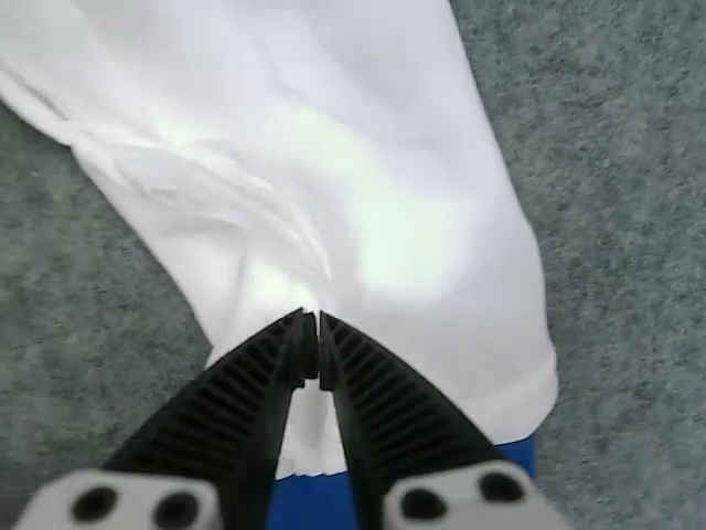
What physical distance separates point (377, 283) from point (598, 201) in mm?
88

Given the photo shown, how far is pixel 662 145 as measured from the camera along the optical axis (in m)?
0.18

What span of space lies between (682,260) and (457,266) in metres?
0.10

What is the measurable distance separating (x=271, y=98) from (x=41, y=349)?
0.455 feet

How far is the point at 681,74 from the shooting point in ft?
0.55

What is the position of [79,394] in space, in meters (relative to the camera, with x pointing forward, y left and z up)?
(0.212, 0.113, -0.057)

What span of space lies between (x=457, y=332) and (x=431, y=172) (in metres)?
0.06

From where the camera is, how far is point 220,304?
181 mm

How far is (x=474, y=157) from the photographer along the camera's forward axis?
168 mm

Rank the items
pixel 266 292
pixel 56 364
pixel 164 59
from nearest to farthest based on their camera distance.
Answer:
pixel 164 59, pixel 266 292, pixel 56 364

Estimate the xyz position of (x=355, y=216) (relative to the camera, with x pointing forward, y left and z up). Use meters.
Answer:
(0.170, -0.003, 0.014)

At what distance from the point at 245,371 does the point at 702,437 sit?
246mm

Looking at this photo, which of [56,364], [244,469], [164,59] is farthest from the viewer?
[56,364]

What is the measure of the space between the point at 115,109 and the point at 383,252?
97 millimetres

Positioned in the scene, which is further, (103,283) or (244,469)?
(103,283)

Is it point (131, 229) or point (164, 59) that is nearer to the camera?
point (164, 59)

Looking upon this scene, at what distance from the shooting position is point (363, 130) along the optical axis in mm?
163

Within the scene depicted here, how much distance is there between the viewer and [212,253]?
0.574 feet

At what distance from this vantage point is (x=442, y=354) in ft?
0.61

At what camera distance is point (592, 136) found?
17.6 cm

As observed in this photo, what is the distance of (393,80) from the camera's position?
0.525 feet

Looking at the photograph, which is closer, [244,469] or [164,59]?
[244,469]

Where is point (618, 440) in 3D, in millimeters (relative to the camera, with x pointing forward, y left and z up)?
(241, -130, -86)
